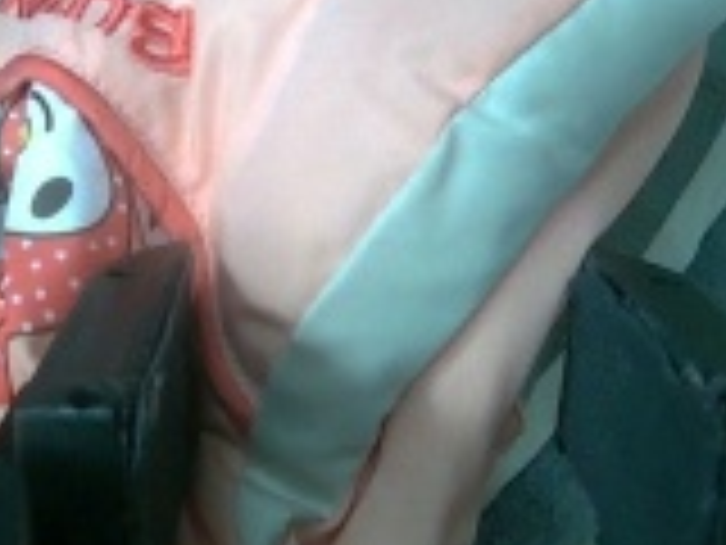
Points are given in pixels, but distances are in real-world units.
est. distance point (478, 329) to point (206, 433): 3 cm
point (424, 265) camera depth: 9 cm
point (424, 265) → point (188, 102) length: 3 cm
